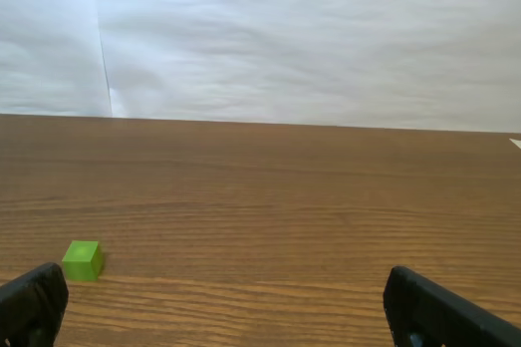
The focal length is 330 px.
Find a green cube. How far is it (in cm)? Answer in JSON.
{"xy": [82, 262], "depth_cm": 29.5}
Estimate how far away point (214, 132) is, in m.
0.592
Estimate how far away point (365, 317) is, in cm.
28.1
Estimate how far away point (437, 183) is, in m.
0.466
